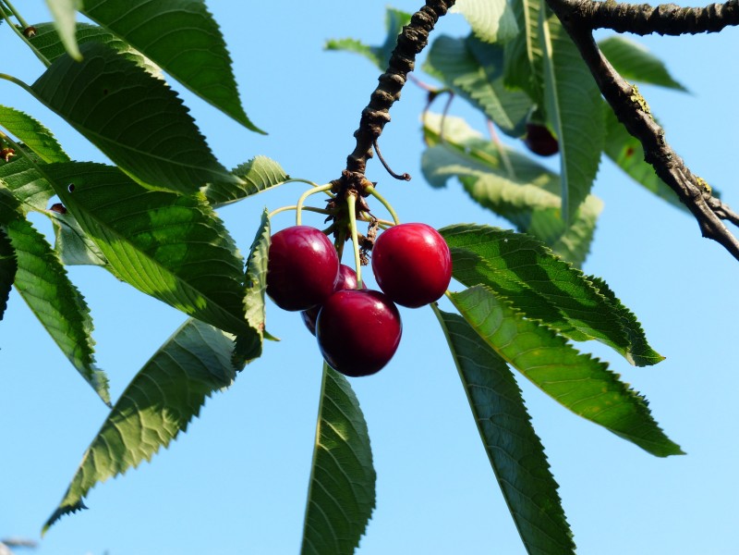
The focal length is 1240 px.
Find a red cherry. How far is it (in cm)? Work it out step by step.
Position in the image: (358, 331)
Edge pixels: (344, 374), (372, 290)
Size in the image = sqrt((372 - 344)^2 + (374 - 290)^2) = 89 px
True size: about 2.2 cm
Depth = focal length * true size / size in the image = 1240 * 2.2 / 89 = 30.7 cm
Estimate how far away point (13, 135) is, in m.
0.306
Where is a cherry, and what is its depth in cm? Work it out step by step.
Position in the image: (301, 268)
Edge pixels: (296, 310), (306, 226)
Size in the image = sqrt((306 - 296)^2 + (310 - 226)^2) = 85 px
True size: about 2.1 cm
Depth = focal length * true size / size in the image = 1240 * 2.1 / 85 = 30.6 cm
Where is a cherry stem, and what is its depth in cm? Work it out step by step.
Position in the image: (355, 237)
Edge pixels: (350, 192), (359, 288)
Size in the image = sqrt((359 - 350)^2 + (288 - 192)^2) = 96 px
True size: about 2.5 cm
Depth = focal length * true size / size in the image = 1240 * 2.5 / 96 = 32.3 cm
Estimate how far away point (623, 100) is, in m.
0.333
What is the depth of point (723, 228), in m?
0.318
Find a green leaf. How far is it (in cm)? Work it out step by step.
Position in the image: (563, 371)
Edge pixels: (453, 293), (682, 452)
Size in the image = sqrt((682 - 453)^2 + (452 - 293)^2) = 279 px
True size: about 6.7 cm
Depth = focal length * true size / size in the image = 1240 * 6.7 / 279 = 29.8 cm
